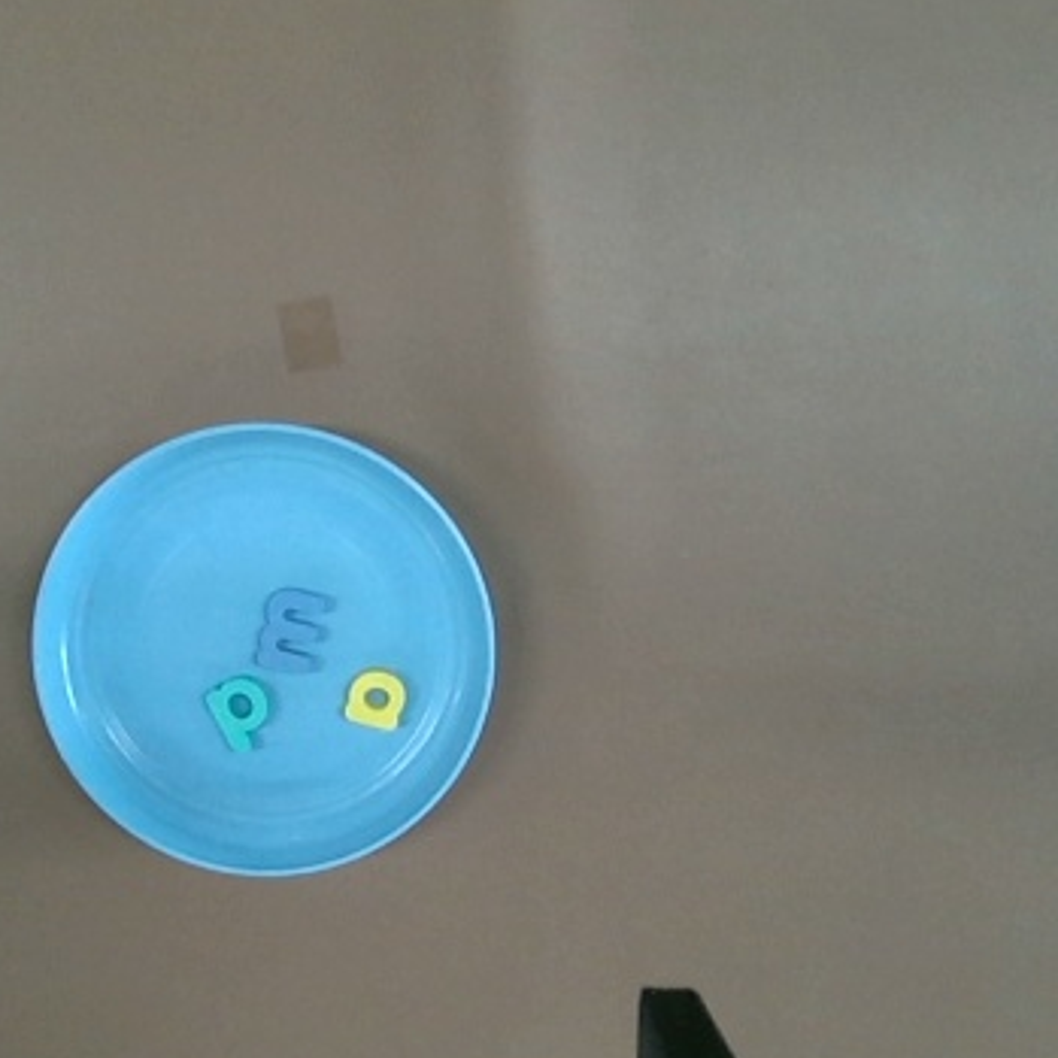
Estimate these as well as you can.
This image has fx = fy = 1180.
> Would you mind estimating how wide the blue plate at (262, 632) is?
19.8 centimetres
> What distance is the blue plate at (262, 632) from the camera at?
52.0 centimetres
